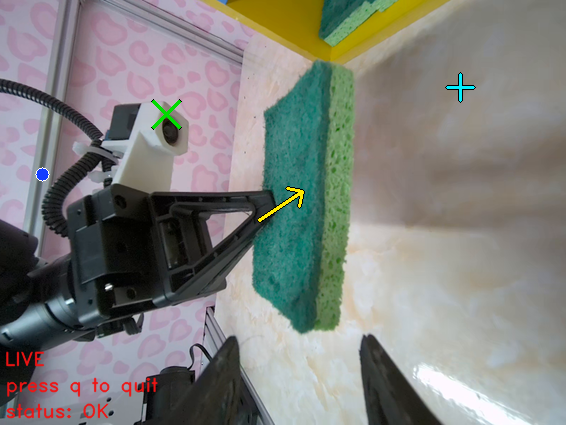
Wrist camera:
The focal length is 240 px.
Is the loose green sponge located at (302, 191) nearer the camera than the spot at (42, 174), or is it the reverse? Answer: the loose green sponge located at (302, 191)
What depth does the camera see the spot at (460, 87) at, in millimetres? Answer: 151 millimetres
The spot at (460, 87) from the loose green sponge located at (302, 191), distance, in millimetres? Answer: 134 millimetres
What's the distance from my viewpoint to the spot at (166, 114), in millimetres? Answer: 185 millimetres
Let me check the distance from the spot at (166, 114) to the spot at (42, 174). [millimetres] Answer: 566 millimetres
